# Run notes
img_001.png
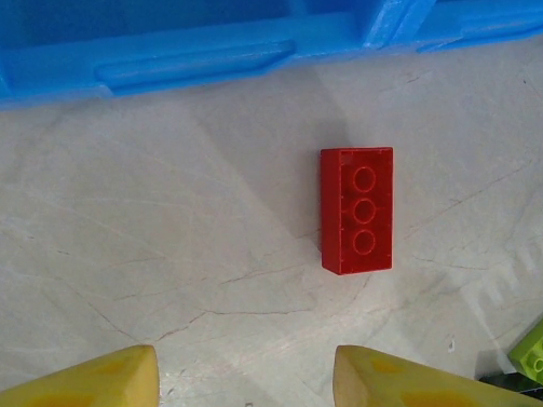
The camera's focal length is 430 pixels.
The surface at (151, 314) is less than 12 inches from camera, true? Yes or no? Yes.
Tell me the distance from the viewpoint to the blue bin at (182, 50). 5.9 inches from the camera.
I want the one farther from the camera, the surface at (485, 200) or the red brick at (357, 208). The more distant is the surface at (485, 200).
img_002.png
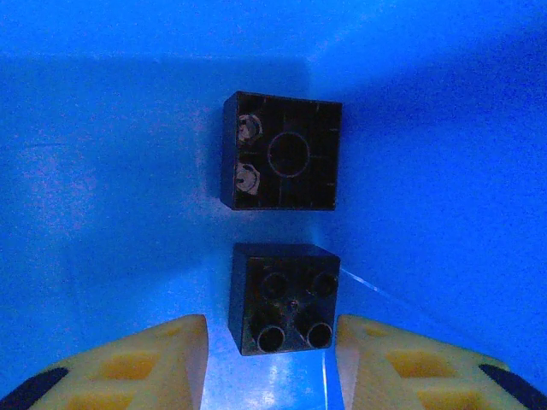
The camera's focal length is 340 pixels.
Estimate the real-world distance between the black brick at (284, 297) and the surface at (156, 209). About 1.9 inches apart.
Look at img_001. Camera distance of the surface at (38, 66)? Roughly 5.2 inches.
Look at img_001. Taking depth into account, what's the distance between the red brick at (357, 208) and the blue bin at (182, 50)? 4.7 inches
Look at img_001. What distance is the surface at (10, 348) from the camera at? Estimated at 7.3 inches.
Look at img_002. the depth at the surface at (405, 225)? Roughly 3.3 inches from the viewpoint.
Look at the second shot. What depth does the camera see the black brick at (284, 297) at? 4.1 inches or so.
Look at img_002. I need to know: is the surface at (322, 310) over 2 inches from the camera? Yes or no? Yes.
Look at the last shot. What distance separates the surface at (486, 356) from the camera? The camera is 2.6 inches from the surface at (486, 356).
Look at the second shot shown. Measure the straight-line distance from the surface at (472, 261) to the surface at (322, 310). 2.0 inches
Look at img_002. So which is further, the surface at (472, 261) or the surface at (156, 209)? The surface at (156, 209) is farther.
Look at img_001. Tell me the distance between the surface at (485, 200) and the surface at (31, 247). It comes to 10.2 inches.
